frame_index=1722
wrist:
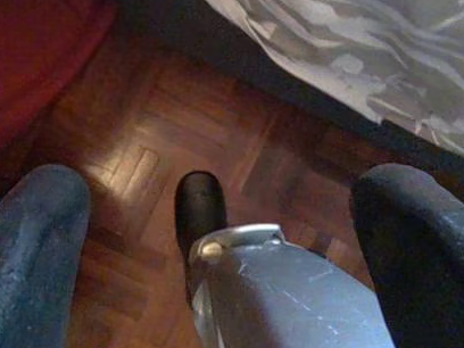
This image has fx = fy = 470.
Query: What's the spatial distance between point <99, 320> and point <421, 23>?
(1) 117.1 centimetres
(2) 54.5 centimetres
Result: 2
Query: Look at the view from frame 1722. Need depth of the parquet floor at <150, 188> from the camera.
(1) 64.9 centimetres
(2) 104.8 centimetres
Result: 1
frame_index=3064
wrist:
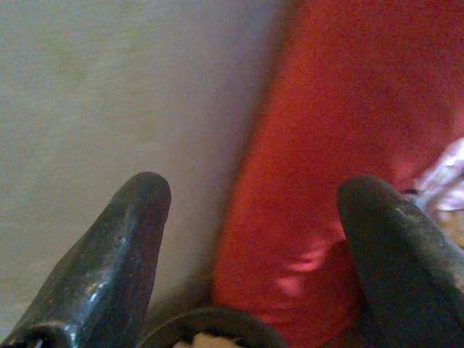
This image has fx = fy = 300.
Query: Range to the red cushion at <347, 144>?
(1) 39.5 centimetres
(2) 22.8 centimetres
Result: 2
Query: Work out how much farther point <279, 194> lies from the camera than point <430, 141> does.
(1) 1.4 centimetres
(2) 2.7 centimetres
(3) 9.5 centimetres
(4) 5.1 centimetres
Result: 4
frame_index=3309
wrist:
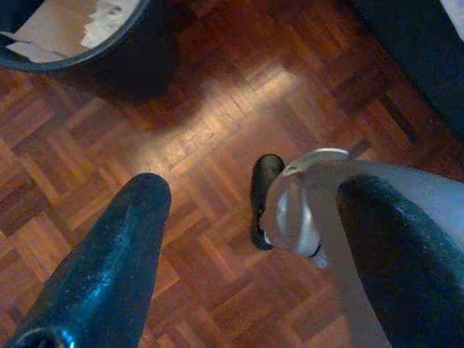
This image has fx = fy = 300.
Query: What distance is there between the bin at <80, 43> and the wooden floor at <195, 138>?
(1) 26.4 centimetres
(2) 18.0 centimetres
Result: 1
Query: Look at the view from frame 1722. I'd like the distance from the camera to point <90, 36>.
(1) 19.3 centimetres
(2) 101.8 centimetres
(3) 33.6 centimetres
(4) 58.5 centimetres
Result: 4
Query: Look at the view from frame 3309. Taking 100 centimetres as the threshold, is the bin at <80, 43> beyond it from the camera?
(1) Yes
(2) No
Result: 2
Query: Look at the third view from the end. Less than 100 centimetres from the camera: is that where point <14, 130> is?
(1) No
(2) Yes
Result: 2
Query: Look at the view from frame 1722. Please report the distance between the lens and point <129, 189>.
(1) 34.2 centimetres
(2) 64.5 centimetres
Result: 2
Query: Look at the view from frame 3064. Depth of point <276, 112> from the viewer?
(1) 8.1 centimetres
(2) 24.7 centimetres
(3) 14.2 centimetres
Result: 2
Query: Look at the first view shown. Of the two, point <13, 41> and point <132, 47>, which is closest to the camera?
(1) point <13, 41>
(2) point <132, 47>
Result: 1
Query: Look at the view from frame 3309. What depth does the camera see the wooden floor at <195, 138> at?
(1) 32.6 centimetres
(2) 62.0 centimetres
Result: 2
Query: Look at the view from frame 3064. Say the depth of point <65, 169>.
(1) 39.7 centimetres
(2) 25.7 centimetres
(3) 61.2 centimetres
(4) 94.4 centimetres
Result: 2
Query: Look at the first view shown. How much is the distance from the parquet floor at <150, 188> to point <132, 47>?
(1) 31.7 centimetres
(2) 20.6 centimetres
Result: 2
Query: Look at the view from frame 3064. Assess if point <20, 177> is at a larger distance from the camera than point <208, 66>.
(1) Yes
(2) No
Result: 2
